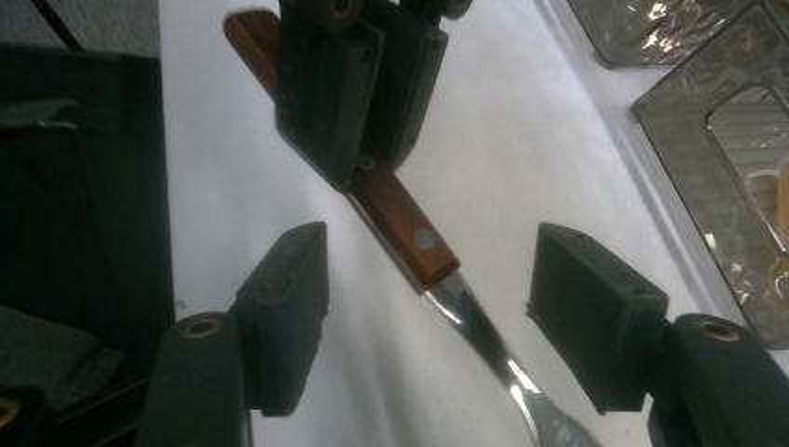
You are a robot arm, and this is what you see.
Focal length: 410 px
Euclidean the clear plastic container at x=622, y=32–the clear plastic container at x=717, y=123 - 0.079 metres
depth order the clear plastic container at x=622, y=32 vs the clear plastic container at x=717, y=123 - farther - The clear plastic container at x=622, y=32
